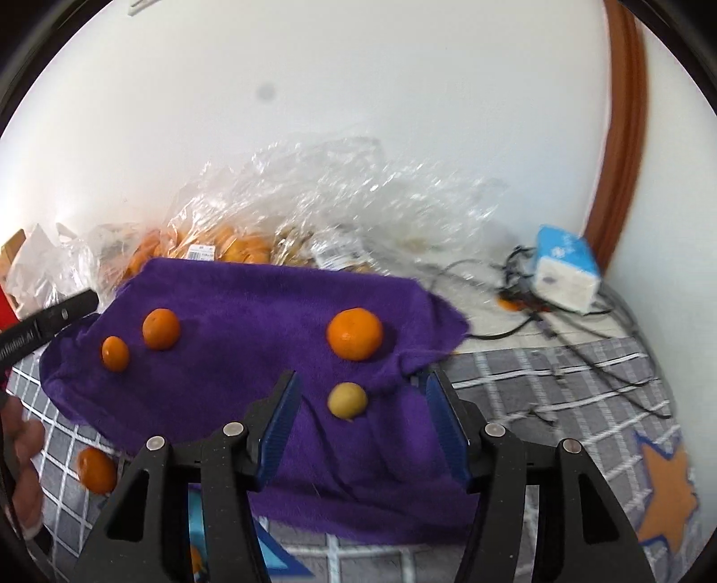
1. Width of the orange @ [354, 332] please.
The orange @ [354, 332]: about 42 mm.
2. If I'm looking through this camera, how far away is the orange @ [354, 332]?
The camera is 203 mm from the orange @ [354, 332].
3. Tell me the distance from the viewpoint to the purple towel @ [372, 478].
About 144 mm.
